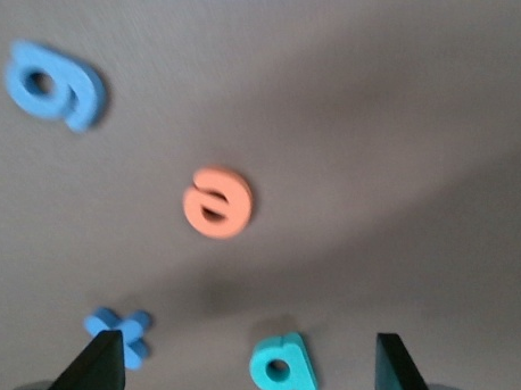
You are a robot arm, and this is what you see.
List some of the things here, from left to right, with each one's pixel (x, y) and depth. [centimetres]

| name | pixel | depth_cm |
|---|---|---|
| blue letter | [77, 96] | 15.7 |
| orange letter | [218, 205] | 16.7 |

